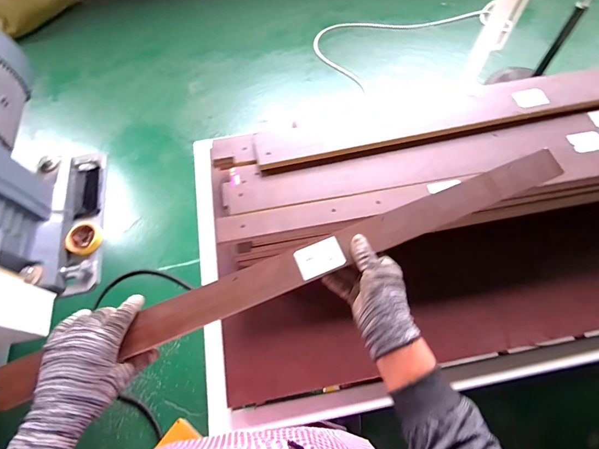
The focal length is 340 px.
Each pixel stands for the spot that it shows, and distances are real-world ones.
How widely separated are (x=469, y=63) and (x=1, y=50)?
4.998 feet

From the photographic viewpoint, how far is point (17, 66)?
1.04m

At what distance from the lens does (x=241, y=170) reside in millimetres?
713

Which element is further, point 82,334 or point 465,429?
point 82,334

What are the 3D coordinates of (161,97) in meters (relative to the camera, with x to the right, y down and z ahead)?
(-0.844, -0.783, 2.093)

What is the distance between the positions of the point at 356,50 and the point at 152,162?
1.55 metres

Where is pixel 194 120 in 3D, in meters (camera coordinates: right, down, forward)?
(-0.613, -0.612, 1.998)

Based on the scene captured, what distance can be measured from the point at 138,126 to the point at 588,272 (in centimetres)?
213.4

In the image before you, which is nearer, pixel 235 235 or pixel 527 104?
pixel 235 235

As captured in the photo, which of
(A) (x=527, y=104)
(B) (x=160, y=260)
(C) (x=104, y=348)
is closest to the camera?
(C) (x=104, y=348)

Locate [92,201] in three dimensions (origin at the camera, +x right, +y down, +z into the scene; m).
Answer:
(-0.675, -0.075, 1.126)

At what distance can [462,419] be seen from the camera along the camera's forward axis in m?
0.36

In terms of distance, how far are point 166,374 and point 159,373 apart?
0.105 feet

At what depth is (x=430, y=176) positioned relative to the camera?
657 millimetres

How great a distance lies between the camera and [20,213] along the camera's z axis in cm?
89.8

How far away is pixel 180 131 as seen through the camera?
197.8 cm

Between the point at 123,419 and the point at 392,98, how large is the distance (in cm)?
212.0

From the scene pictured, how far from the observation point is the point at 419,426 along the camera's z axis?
0.38 metres

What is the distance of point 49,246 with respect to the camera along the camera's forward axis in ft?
3.12

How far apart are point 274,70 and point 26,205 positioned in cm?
173.4

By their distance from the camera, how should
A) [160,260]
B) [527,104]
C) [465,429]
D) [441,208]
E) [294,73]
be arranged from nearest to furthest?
[465,429], [441,208], [527,104], [160,260], [294,73]

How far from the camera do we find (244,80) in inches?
85.44

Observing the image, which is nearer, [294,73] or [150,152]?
[150,152]
